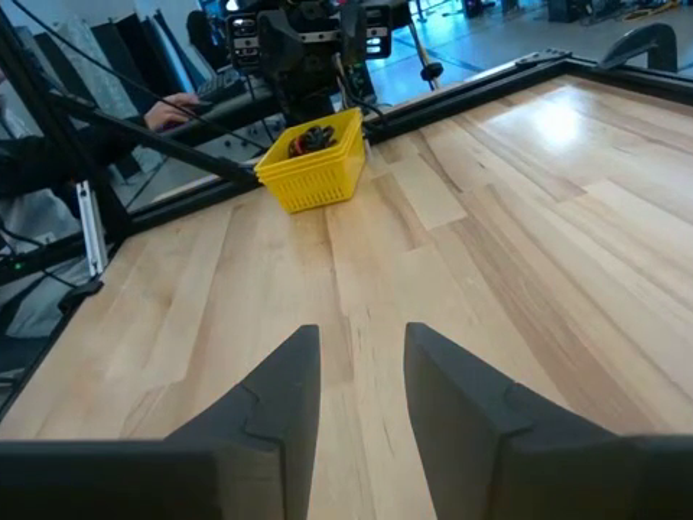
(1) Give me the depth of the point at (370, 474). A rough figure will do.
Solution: 25 centimeters
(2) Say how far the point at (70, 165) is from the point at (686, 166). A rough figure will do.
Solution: 75 centimeters
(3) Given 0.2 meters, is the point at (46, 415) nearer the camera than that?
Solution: nope
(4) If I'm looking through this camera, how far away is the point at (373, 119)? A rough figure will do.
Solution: 75 centimeters
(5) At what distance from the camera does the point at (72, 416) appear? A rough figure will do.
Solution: 38 centimeters
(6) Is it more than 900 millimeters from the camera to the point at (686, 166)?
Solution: nope
